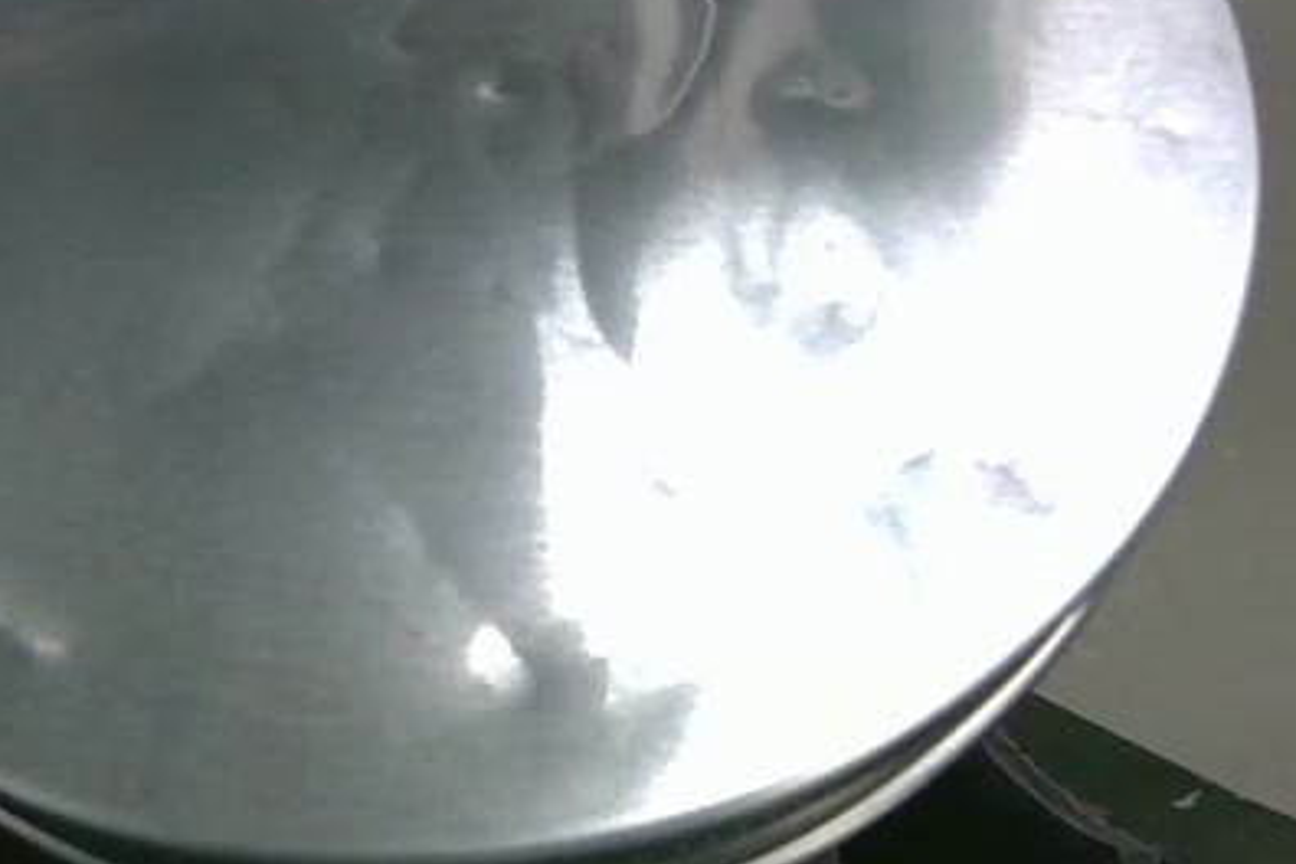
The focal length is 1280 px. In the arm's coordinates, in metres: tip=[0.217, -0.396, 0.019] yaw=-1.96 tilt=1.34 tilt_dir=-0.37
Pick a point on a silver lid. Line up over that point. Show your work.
Silver lid: pixel (417, 266)
Going straight down, the gripper lands at: (483, 615)
Error right in the picture ≈ 0.004 m
Error up in the picture ≈ -0.015 m (measured parallel to the ground, though from here the point appears above the landing spot)
Picture right, in the arm's axes = (cos(yaw), sin(yaw)) = (cos(-1.96), sin(-1.96)) = (-0.379, -0.925)
Picture up, in the arm's axes = (-sin(yaw), cos(yaw)) = (0.925, -0.379)
Move = error right * picture right + error up * picture up = 0.004 * (-0.379, -0.925) + (-0.015) * (0.925, -0.379) = (-0.015, 0.002) m
Target = tip + move = (0.217, -0.396) + (-0.015, 0.002) = (0.202, -0.394) m
Length of the move = sqrt((-0.015)^2 + 0.002^2) = 0.015 m
Lined up before moving (within 0.02 m)? 0.015 < 0.02, so yes
